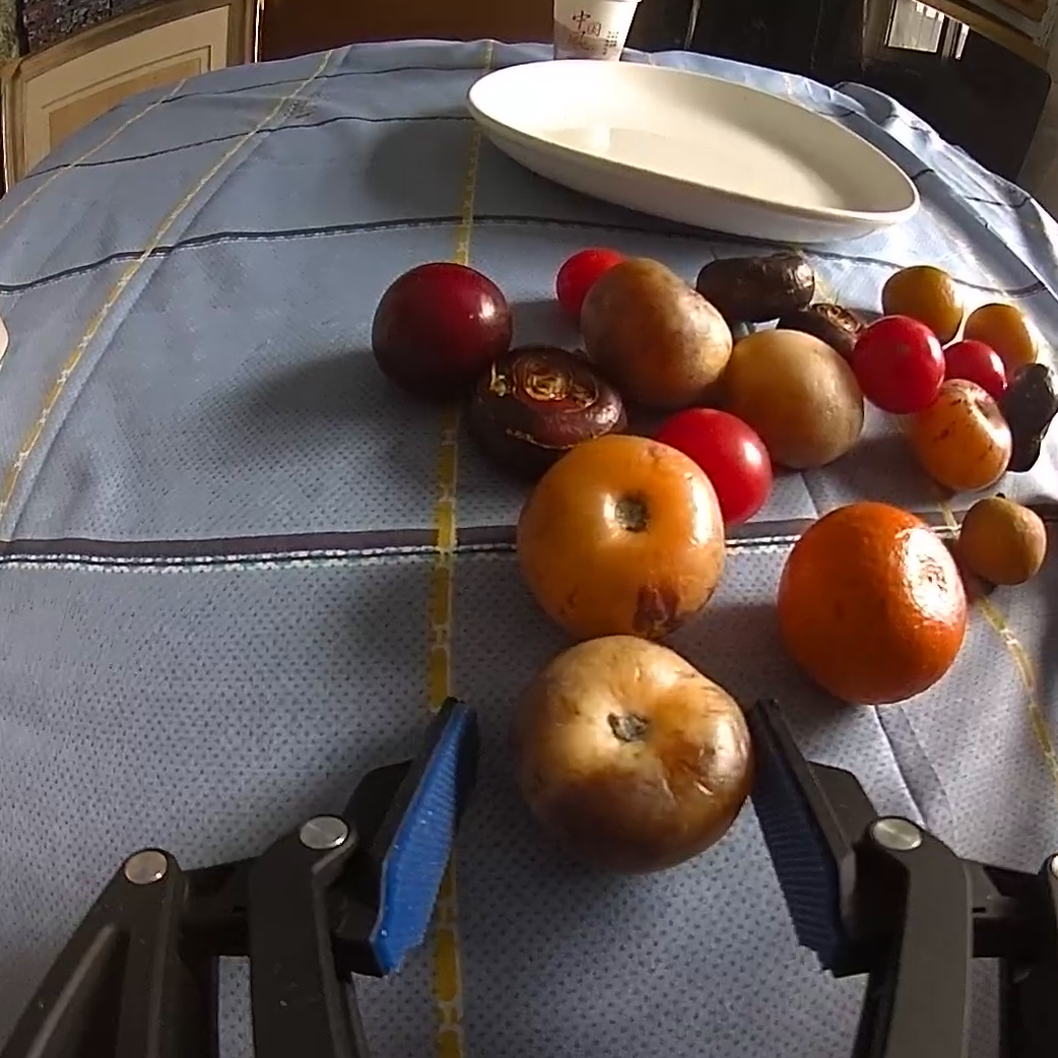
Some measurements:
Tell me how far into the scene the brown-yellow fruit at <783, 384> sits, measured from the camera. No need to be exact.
About 17 centimeters

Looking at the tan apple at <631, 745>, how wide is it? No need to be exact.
About 4 centimeters

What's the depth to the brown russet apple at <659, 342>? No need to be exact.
About 16 centimeters

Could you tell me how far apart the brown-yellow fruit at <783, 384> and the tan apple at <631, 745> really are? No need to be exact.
About 11 centimeters

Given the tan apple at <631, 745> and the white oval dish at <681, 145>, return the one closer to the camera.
The tan apple

